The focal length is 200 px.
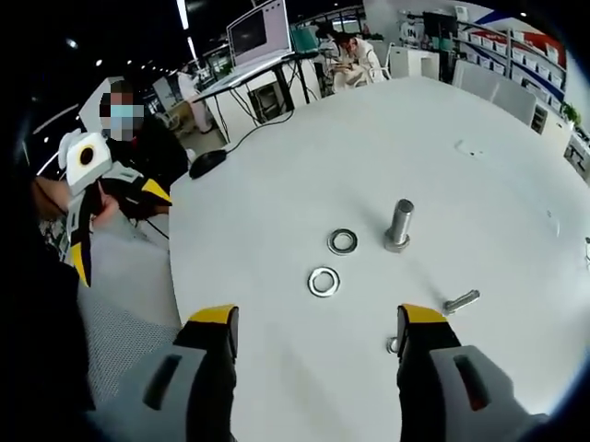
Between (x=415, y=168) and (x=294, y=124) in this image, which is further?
(x=294, y=124)

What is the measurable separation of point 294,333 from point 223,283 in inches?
4.69

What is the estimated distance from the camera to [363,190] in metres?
0.276

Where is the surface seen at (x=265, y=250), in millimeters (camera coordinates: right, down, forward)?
(-53, 35, 255)

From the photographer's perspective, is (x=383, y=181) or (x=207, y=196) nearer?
(x=383, y=181)

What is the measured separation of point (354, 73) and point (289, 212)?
149.7cm

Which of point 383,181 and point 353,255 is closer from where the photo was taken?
point 353,255

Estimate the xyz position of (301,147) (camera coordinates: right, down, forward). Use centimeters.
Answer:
(-0.6, -15.6, 38.1)

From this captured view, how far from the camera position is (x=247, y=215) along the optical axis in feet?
0.986

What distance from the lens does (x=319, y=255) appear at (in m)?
0.233

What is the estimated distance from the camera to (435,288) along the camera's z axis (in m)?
0.172

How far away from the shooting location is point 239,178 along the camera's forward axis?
36.9cm

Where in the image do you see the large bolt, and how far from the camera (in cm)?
(398, 224), 17.4 cm

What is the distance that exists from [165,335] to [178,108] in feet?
14.075

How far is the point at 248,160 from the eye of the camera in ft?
1.318

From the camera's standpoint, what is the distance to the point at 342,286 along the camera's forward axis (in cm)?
20.4

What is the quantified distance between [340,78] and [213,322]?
1.688m

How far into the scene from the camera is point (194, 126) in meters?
3.231
